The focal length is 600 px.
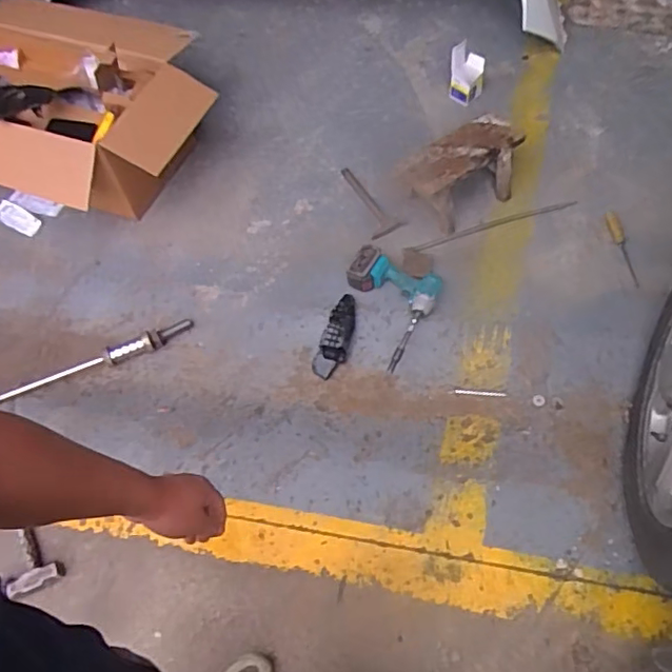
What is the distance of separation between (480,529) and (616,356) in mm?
576

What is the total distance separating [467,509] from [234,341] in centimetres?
76.3

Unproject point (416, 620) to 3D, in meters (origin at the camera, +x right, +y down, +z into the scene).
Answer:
(0.170, 0.602, 1.261)

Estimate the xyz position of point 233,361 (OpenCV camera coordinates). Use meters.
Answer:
(-0.285, 0.072, 1.657)

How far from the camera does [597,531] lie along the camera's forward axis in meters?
1.305

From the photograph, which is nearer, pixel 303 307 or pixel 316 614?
pixel 316 614

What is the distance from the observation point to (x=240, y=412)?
1.583m

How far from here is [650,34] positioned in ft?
7.138

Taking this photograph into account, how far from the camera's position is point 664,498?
3.821 ft

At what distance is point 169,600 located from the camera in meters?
1.338

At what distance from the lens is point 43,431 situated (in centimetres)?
50.7

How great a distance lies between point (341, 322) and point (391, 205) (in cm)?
40.2

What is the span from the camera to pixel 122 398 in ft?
5.389

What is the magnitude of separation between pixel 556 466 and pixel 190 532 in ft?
3.308

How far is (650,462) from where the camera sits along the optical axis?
1.255 metres

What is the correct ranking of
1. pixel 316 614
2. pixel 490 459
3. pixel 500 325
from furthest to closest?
pixel 500 325, pixel 490 459, pixel 316 614

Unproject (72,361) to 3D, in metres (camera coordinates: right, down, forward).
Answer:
(-0.780, 0.076, 1.767)

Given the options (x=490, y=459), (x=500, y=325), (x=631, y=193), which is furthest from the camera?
(x=631, y=193)

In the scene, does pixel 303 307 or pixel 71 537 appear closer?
pixel 71 537

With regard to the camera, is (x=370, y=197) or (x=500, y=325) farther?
(x=370, y=197)

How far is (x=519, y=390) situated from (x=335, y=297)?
1.809ft

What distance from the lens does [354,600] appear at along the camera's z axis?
1.296 m

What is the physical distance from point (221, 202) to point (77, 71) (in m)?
0.566
